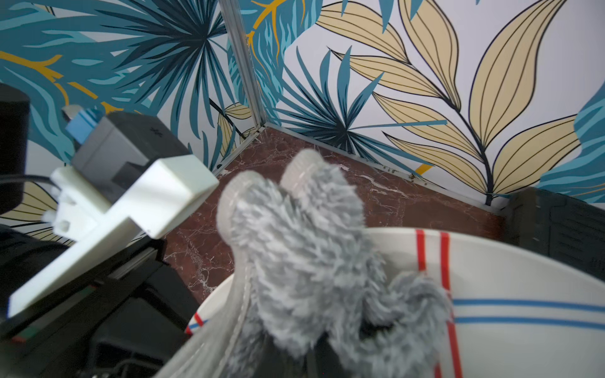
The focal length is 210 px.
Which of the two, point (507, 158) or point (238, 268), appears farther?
point (507, 158)

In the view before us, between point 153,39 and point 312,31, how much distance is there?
0.322 metres

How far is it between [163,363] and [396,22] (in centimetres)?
48.8

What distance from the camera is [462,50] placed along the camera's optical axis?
0.340 meters

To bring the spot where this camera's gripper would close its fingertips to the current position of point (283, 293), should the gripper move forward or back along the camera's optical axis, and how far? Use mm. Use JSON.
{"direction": "back", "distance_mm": 32}

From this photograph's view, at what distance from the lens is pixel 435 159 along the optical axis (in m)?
0.483

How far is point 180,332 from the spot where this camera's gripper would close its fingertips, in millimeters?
69

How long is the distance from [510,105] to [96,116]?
1.709ft

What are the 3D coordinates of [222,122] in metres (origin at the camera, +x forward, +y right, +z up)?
(0.639, -0.225, 0.178)

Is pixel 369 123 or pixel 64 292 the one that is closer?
pixel 64 292

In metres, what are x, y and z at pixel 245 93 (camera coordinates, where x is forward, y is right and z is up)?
(0.669, -0.163, 0.272)

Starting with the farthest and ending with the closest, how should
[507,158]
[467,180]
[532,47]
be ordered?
1. [467,180]
2. [507,158]
3. [532,47]

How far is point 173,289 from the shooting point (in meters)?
0.130

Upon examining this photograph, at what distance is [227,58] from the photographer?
0.576m

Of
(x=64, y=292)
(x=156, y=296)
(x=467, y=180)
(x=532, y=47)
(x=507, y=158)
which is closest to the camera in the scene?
(x=64, y=292)

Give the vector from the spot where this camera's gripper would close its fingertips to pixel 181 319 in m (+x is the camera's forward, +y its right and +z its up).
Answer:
(0.026, -0.066, -0.020)

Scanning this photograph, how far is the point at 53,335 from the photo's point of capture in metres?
0.083

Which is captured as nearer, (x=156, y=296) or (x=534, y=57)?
(x=156, y=296)

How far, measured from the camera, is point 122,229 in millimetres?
94

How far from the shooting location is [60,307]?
92 mm

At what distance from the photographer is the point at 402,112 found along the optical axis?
457 millimetres

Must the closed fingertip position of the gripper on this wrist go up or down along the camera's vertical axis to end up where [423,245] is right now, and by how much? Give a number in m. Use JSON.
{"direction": "up", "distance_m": 0.029}

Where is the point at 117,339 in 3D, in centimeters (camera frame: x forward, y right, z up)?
(9.3, -7.9, -6.3)

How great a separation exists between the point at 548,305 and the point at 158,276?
0.184 m

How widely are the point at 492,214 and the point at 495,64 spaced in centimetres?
28.1

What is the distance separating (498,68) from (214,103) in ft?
1.983

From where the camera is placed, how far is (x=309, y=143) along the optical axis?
63.8cm
